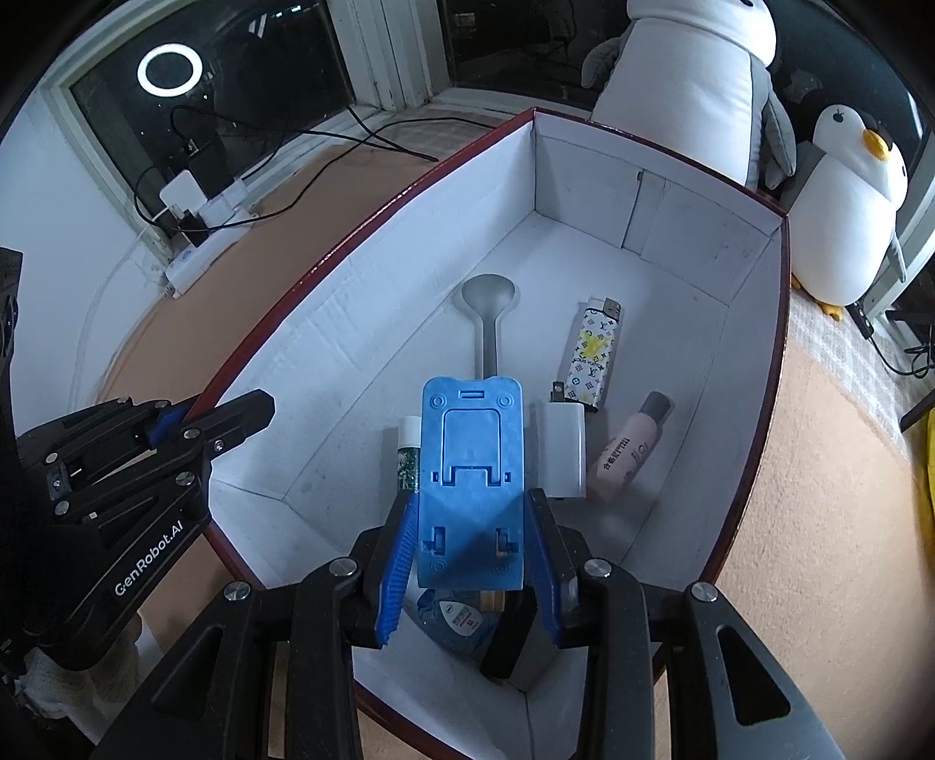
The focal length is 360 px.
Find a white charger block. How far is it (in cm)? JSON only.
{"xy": [563, 465], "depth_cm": 16.1}
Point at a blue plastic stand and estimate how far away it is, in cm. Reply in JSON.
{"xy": [472, 486], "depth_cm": 12.2}
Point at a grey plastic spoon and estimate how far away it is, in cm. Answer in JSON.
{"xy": [488, 294], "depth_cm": 23.9}
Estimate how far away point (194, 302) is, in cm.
29.4
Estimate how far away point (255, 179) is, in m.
0.353
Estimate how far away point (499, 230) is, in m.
0.253
